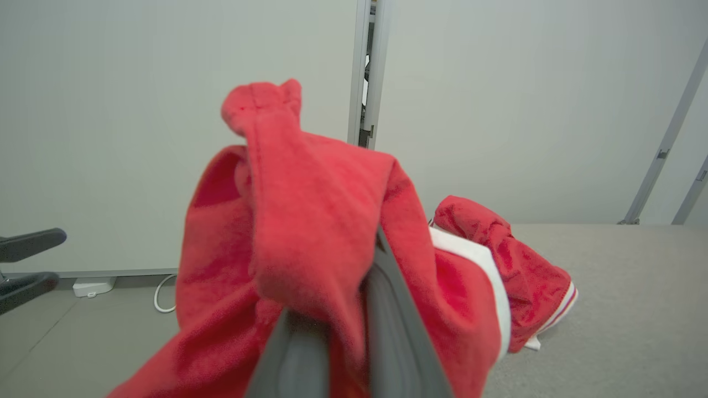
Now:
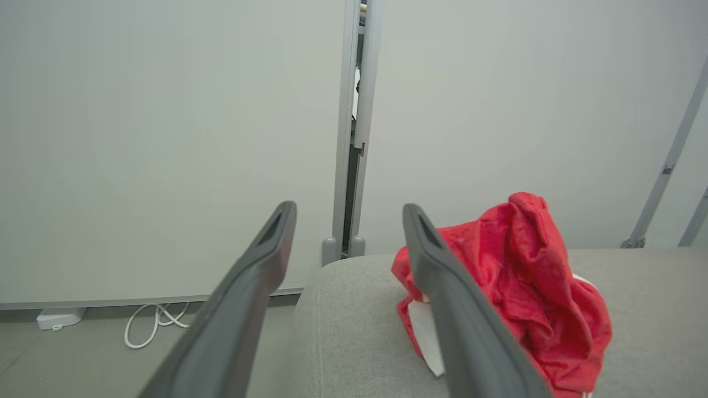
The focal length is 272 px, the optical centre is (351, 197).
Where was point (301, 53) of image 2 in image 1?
[316, 41]
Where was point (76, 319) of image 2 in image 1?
[108, 288]
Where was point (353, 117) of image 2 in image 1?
[362, 104]
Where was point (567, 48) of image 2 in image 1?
[566, 36]
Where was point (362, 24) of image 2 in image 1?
[372, 13]
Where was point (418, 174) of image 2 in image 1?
[423, 155]
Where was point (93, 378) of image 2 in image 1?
[128, 337]
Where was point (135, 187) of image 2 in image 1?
[164, 166]
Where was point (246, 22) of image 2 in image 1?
[267, 12]
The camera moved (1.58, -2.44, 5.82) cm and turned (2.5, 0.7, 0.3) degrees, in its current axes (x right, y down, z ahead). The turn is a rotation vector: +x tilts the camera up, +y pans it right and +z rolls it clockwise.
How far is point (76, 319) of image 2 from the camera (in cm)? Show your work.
Match in image 1: (108, 288)
Lens distortion: too large to triangulate
Depth ≈ 68.5 cm
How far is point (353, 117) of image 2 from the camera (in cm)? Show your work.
Match in image 1: (362, 104)
Lens distortion: small
Corrected for the turn = (362, 104) rotated by (-2.5, -0.7, -0.3) degrees = (358, 117)
Disparity in x = 358 - 353 = 5 px, too small to triangulate
Depth ≈ 64.5 cm
